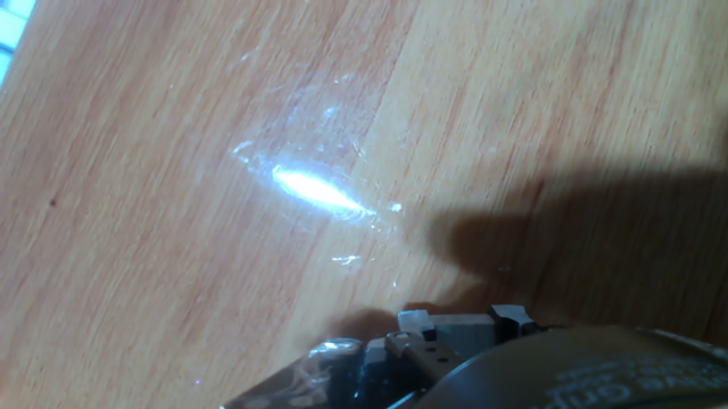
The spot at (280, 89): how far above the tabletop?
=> About 0.000 m.
